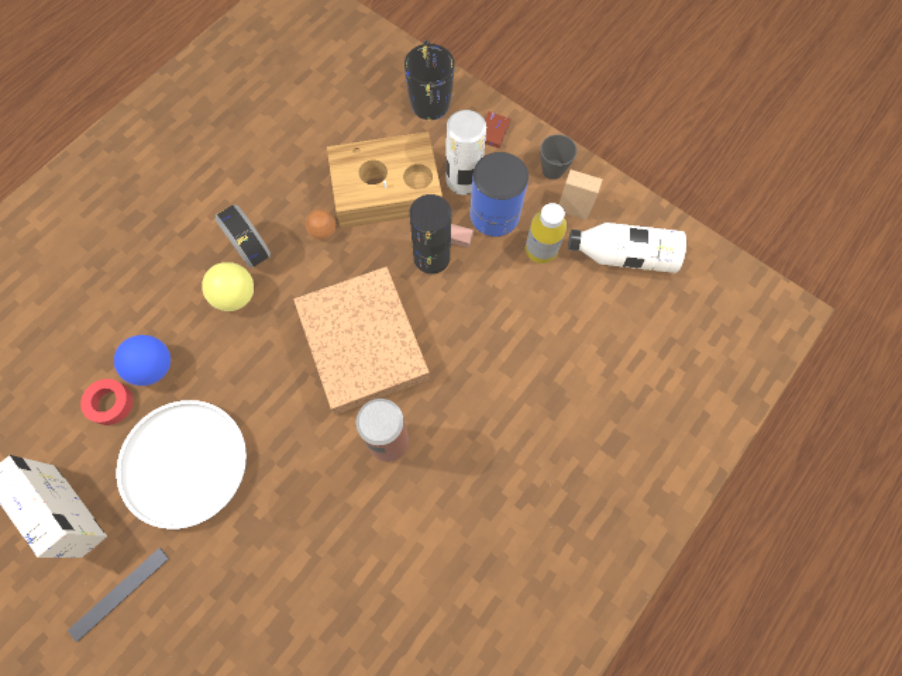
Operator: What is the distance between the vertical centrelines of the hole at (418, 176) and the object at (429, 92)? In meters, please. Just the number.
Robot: 0.16
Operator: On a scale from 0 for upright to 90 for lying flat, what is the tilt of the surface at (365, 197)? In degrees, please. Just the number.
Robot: 90
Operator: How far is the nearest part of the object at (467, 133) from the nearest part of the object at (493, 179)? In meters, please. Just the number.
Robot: 0.01
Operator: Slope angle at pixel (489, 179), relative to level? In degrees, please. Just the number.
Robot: 0
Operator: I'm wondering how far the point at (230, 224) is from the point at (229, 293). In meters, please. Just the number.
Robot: 0.09
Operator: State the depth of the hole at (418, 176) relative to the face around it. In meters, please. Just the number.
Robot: 0.02
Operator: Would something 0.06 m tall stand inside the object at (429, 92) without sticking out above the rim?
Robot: Yes
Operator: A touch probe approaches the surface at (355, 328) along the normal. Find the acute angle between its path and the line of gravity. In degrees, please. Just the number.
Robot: 0
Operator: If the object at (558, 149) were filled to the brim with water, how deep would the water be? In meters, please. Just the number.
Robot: 0.05
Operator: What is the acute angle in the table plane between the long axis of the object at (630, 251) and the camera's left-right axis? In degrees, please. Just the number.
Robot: 7
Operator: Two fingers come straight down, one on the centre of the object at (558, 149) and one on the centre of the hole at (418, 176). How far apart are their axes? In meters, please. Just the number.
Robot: 0.21
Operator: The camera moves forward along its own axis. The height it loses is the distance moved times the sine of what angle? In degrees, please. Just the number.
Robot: 71
